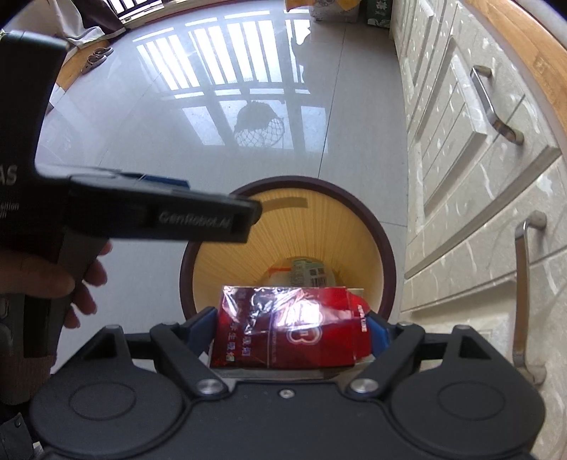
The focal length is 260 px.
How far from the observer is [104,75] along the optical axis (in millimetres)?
1058

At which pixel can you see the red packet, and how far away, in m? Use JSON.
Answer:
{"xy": [286, 327], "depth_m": 0.111}

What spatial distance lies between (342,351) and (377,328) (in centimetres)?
1.8

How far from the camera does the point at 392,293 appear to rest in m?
0.27

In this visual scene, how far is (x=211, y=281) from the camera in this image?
0.35 metres

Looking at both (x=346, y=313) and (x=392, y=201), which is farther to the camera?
(x=392, y=201)

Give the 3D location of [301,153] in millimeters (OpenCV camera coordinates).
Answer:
(29, -243, 656)

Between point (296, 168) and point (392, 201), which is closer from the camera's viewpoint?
point (392, 201)

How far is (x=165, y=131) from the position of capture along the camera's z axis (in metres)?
0.76

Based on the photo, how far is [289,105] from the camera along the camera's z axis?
72.5cm

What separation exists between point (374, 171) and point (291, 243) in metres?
0.31

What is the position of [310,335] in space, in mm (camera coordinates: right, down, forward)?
(9, 38, 109)

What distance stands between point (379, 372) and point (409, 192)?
0.52 m

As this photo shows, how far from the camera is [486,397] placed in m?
0.04

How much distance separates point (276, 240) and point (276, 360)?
0.34 meters

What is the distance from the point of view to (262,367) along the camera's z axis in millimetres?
102

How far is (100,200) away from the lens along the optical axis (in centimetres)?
8.2

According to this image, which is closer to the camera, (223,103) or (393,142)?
(393,142)
